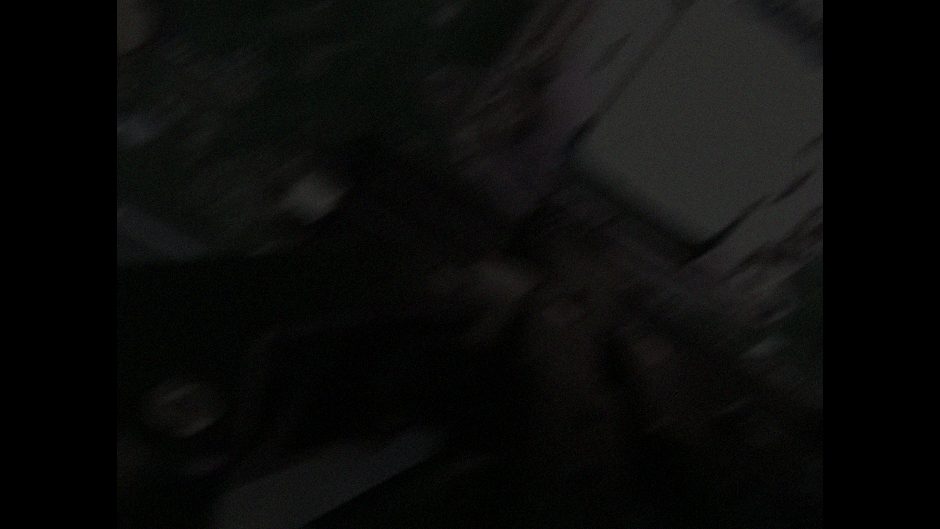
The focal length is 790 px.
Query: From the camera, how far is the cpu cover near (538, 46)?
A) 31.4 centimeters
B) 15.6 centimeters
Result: B) 15.6 centimeters
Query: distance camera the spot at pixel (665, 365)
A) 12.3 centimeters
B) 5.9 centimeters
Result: A) 12.3 centimeters
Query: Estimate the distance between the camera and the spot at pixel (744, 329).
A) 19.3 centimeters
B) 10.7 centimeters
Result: A) 19.3 centimeters
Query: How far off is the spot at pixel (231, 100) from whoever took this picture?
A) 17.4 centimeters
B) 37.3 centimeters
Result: A) 17.4 centimeters
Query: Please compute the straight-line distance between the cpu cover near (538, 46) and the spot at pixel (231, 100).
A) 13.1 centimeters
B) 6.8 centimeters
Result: B) 6.8 centimeters
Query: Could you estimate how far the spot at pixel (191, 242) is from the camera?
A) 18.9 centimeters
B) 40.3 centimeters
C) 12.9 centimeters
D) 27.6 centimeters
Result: A) 18.9 centimeters
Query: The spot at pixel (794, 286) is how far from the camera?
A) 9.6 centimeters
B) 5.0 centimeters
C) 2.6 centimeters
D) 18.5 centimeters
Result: D) 18.5 centimeters
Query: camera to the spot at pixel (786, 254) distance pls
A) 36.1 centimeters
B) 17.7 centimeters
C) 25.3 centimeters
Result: B) 17.7 centimeters
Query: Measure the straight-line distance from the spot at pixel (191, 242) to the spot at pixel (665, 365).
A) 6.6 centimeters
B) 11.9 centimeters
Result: B) 11.9 centimeters
